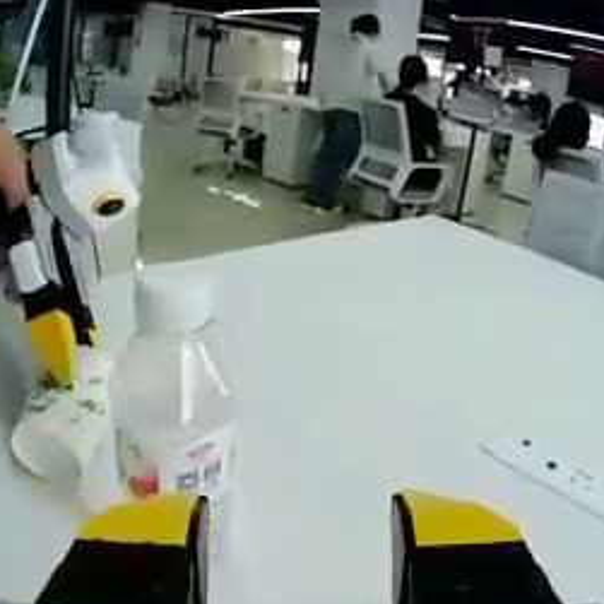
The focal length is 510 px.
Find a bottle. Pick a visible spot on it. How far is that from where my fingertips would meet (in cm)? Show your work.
Where the fingertips would meet: at (332, 474), depth ≈ 12.8 cm
Bottle: at (174, 405), depth ≈ 20.3 cm
Forward = object depth - fingertip depth = 20.3 - 12.8 = 7.5 cm
Right of the fingertips ≈ -6.0 cm
Down from the fingertips ≈ 0.3 cm
Distance = √(forward² + right² + down²) = √(7.5² + (-6.0)² + 0.3²) = 9.6 cm
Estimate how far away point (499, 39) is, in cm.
301.7
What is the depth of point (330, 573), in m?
0.260
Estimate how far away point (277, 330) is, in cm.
53.5
